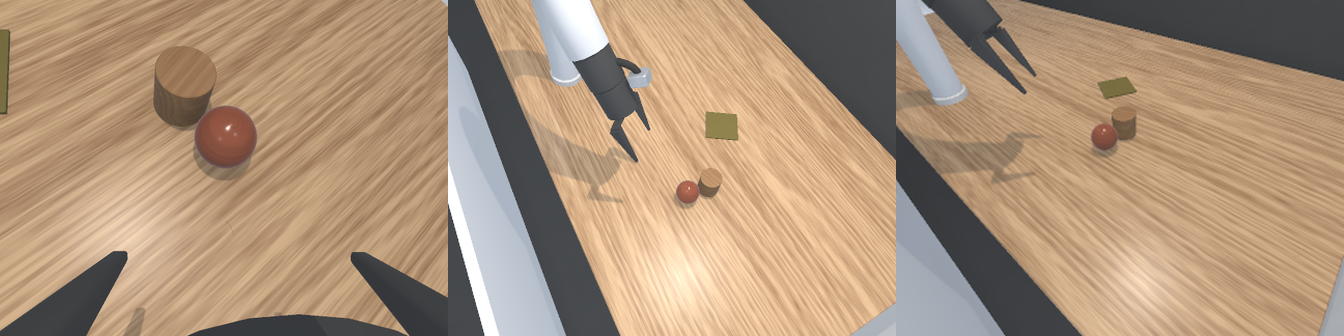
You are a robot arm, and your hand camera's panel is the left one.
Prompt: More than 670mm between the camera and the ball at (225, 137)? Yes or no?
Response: no

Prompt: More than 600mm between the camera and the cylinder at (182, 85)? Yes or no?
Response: no

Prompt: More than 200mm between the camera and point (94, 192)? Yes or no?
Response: yes

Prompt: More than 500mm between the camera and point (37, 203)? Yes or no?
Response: no

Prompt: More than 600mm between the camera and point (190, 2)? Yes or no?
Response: no

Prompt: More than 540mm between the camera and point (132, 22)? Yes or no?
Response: no

